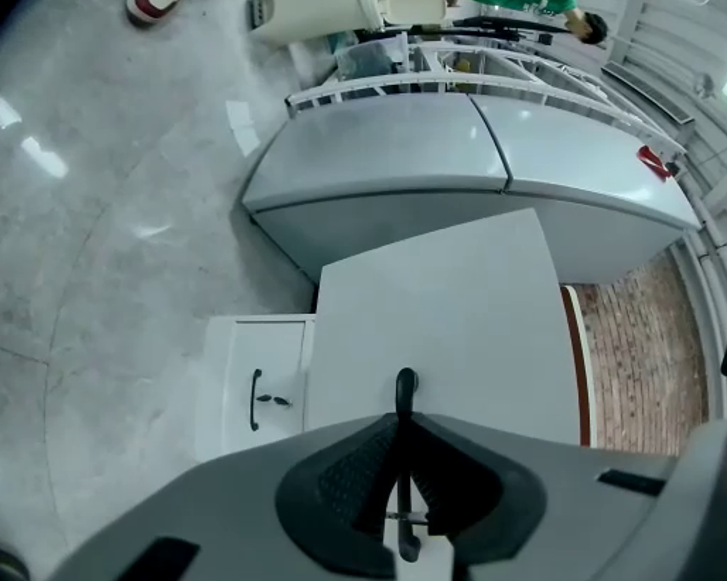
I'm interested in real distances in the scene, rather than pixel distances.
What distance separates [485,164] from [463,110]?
0.956 feet

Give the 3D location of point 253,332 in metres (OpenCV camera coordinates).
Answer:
(-0.227, 0.084, 0.423)

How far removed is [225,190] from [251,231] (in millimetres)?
140

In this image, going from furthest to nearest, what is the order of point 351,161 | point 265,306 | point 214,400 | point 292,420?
1. point 265,306
2. point 351,161
3. point 214,400
4. point 292,420

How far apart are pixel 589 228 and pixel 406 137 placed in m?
0.588

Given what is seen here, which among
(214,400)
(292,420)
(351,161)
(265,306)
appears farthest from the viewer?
(265,306)

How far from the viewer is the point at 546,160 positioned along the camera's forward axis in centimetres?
36.3

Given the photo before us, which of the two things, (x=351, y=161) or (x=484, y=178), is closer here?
(x=484, y=178)

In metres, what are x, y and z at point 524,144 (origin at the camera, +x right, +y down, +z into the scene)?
(0.386, -0.384, 0.396)

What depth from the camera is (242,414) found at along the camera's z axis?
1.180 feet

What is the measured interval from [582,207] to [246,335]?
0.857 meters

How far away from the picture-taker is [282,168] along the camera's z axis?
54.0cm

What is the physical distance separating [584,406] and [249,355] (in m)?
0.584

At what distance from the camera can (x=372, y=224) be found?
578 mm

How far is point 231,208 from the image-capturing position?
21.48 inches

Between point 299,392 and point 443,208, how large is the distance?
510mm

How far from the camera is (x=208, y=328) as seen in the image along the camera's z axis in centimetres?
46.1

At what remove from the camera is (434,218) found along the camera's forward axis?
52.7 cm

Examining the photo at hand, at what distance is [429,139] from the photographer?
1.513ft

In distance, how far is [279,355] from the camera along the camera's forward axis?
1.276 ft

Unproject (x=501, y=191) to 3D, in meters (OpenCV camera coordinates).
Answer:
(0.306, -0.236, 0.409)

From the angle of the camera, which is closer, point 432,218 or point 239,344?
point 239,344

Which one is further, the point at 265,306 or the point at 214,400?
the point at 265,306
